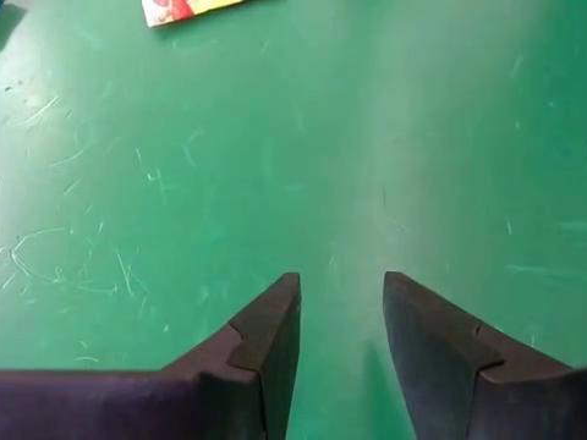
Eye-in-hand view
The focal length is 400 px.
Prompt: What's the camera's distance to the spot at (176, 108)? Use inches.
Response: Approximately 7.9 in

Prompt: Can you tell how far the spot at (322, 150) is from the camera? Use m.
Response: Approximately 0.178 m

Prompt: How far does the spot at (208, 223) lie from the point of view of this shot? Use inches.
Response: Approximately 6.7 in

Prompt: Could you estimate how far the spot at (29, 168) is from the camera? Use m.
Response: Approximately 0.195 m

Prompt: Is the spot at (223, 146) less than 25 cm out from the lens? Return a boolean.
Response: True

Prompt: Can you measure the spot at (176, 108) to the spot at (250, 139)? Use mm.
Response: Approximately 44 mm

